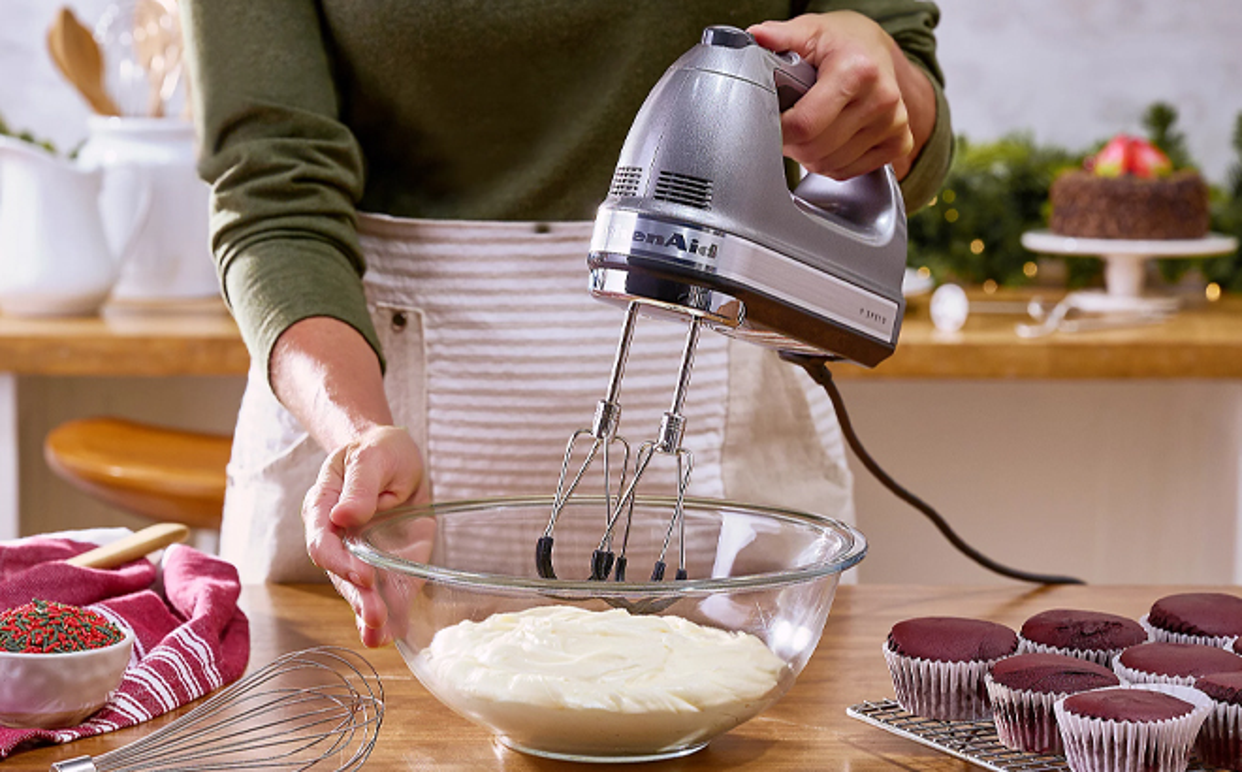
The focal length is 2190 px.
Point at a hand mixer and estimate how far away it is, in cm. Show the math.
Pixel: (734, 268)
Opposite edges: (685, 577), (753, 38)
Size in the image = √((753 − 685)² + (577 − 38)²) = 543 px
Actual size ≈ 29.7 cm
Depth = focal length × actual size ÷ size in the image = 2190 × 29.7 ÷ 543 = 119.8 cm
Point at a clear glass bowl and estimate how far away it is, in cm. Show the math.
Pixel: (501, 577)
Opposite edges: (388, 611), (828, 607)
Size in the image = √((828 − 388)² + (611 − 607)²) = 440 px
Actual size ≈ 24.5 cm
Depth = focal length × actual size ÷ size in the image = 2190 × 24.5 ÷ 440 = 121.9 cm
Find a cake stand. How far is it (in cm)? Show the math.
Pixel: (1126, 262)
Opposite edges: (1022, 245), (1237, 247)
Size in the image = √((1237 − 1022)² + (247 − 245)²) = 215 px
Actual size ≈ 23.8 cm
Depth = focal length × actual size ÷ size in the image = 2190 × 23.8 ÷ 215 = 242.4 cm
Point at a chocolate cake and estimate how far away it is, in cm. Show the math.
Pixel: (1130, 206)
Opposite edges: (1052, 206), (1207, 208)
Size in the image = √((1207 − 1052)² + (208 − 206)²) = 155 px
Actual size ≈ 16.9 cm
Depth = focal length × actual size ÷ size in the image = 2190 × 16.9 ÷ 155 = 238.8 cm
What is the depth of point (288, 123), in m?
1.537
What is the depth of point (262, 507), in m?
1.608
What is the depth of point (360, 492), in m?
1.262
